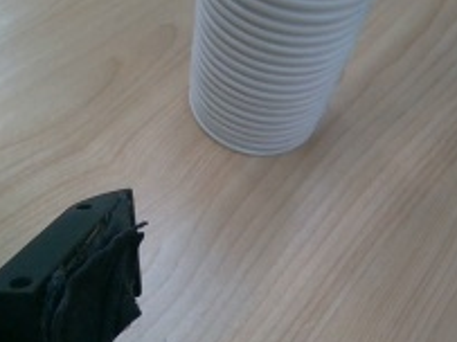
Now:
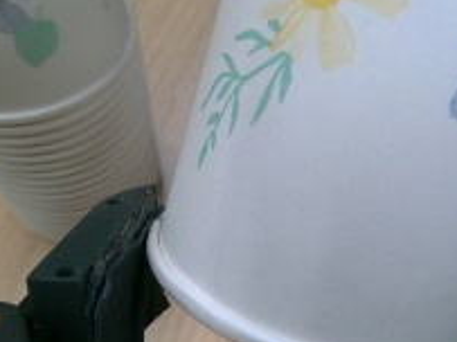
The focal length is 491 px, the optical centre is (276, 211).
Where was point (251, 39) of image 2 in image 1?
out of view
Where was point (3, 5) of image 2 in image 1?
out of view
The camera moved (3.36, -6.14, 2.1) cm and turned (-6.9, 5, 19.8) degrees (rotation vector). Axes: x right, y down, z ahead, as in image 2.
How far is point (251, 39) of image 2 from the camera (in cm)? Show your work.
Match in image 1: out of view, so can't triangulate
Estimated depth: about 6.4 cm
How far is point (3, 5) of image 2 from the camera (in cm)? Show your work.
Match in image 1: out of view, so can't triangulate
Estimated depth: about 11.2 cm
